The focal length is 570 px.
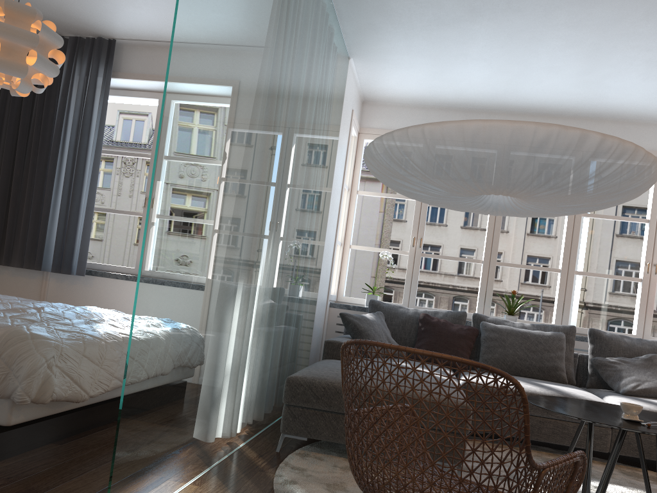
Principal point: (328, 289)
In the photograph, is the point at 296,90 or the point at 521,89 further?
the point at 521,89

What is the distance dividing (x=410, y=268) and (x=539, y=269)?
1167 mm

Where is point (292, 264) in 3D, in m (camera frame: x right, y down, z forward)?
(-0.23, -0.15, 3.60)

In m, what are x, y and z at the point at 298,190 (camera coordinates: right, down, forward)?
(-0.19, -0.60, 3.49)

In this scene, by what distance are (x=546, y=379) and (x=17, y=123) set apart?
4.87 metres

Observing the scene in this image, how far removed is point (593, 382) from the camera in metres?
4.36

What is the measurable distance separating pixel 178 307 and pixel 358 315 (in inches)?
101

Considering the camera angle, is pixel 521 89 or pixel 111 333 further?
pixel 521 89

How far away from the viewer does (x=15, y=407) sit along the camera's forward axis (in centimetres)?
229

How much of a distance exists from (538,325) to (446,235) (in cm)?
5718

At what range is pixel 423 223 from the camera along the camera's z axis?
537 cm

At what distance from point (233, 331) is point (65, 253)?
2.79 metres

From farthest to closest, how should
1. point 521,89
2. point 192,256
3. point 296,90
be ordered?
point 521,89 > point 296,90 > point 192,256

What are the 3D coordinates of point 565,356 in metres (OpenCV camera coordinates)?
(1.86, 0.53, 4.45)

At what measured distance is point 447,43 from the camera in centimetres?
412

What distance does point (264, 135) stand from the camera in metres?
2.72

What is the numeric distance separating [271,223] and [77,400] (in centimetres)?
128

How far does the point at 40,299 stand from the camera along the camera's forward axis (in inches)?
195

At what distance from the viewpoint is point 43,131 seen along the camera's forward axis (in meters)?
4.85

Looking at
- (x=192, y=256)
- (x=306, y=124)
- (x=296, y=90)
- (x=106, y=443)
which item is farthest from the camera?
(x=306, y=124)

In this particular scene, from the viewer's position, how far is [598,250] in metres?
51.0

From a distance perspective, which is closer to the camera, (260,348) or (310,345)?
(260,348)

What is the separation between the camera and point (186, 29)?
1814mm
